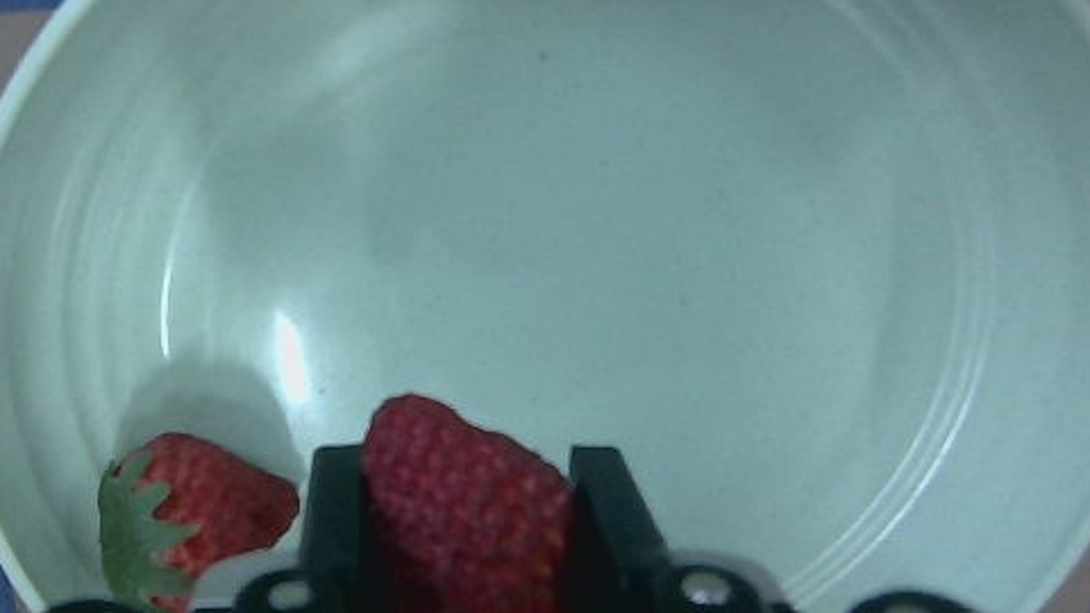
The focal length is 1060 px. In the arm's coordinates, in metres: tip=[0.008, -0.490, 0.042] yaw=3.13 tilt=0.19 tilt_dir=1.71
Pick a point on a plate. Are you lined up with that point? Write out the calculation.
Plate: at (632, 105)
Going straight down, the gripper lands at: (471, 506)
Error right in the image ≈ 0.028 m
Error up in the image ≈ 0.051 m
Image right, in the arm's axes = (cos(yaw), sin(yaw)) = (cos(3.13), sin(3.13)) = (-1.000, 0.012)
Image up, in the arm's axes = (-sin(yaw), cos(yaw)) = (-0.012, -1.000)
Move = error right * image right + error up * image up = 0.028 * (-1.000, 0.012) + 0.051 * (-0.012, -1.000) = (-0.029, -0.051) m
Target = tip + move = (0.008, -0.490) + (-0.029, -0.051) = (-0.021, -0.541) m
Length of the move = sqrt((-0.029)^2 + (-0.051)^2) = 0.059 m
Lined up (within 0.02 m)? 0.059 >= 0.02, so no
